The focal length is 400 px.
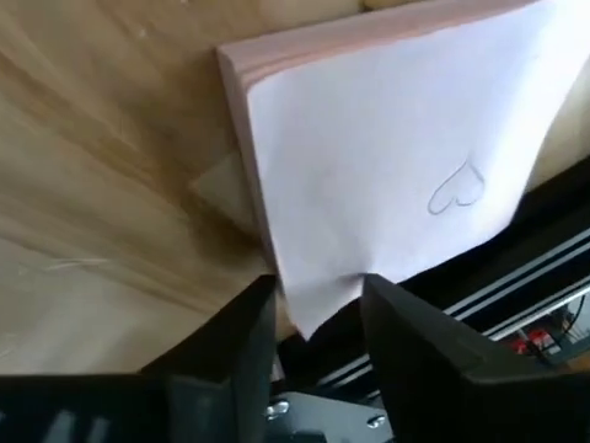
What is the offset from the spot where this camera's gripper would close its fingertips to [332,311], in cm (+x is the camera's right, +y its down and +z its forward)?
(0.3, 0.9, 1.3)

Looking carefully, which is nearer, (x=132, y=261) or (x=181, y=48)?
(x=181, y=48)

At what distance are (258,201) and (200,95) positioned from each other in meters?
0.03

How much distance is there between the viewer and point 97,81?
0.06 meters

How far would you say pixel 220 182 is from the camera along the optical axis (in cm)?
8.5

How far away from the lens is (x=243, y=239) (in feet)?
0.34

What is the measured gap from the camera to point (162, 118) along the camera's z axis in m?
0.07

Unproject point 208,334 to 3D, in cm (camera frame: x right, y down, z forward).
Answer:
(-1.5, 2.0, 7.0)

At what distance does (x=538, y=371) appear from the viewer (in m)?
0.06

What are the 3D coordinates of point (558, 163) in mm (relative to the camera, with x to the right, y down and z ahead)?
(86, -19, 131)

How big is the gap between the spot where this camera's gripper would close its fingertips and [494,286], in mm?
65

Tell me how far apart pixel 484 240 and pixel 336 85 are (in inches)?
3.49

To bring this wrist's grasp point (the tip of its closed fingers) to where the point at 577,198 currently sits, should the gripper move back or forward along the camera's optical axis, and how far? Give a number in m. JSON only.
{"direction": "forward", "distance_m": 0.024}

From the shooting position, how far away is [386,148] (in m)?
0.09

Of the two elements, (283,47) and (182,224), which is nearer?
(283,47)

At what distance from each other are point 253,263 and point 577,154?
4.35 inches

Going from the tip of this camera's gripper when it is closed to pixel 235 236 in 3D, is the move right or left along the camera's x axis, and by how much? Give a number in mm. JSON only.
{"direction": "left", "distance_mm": 23}

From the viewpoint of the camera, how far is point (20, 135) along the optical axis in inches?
2.45

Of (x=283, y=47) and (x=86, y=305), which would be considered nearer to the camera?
(x=283, y=47)

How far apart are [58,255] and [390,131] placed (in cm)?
7.4

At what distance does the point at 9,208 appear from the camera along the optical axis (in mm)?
71

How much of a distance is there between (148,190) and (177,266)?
1.05 inches

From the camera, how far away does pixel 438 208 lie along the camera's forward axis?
10.7cm

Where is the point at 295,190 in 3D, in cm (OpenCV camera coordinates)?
(0.0, -0.7, 8.4)

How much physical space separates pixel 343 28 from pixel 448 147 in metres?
0.04
